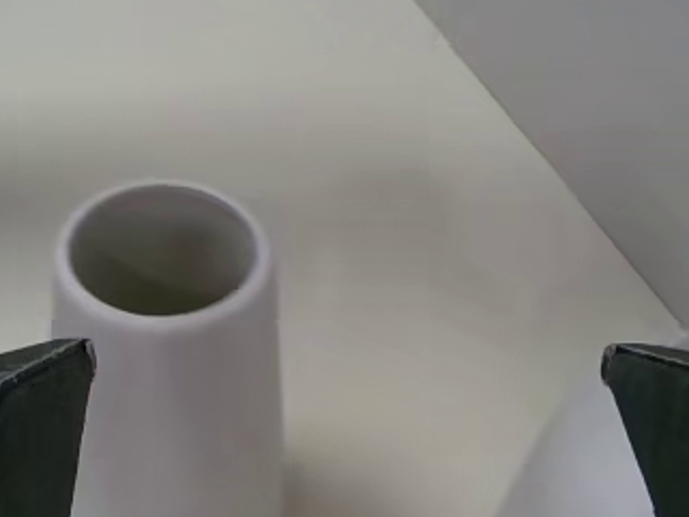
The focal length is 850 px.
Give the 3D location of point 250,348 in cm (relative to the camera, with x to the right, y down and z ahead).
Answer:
(-2.4, 2.3, 21.4)

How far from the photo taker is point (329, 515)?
318mm

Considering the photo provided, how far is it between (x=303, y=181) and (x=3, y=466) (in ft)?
1.282

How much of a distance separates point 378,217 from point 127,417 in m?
0.248

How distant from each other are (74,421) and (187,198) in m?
0.143

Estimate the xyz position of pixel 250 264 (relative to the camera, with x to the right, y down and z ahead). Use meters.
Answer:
(-0.025, 0.002, 0.223)

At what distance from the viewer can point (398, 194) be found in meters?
0.462

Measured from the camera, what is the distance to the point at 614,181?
49.9 cm

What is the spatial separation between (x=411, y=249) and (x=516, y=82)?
0.591 ft

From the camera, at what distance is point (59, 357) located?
0.088 metres

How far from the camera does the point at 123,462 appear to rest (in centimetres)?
22.8

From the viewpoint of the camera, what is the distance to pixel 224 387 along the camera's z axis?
21.3cm

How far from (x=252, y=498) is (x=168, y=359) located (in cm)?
6.9

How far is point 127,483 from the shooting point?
23.3cm

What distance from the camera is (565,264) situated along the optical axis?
445 millimetres

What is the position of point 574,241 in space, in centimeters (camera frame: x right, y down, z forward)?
(12.0, -0.9, 45.8)

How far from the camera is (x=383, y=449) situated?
34.3 cm
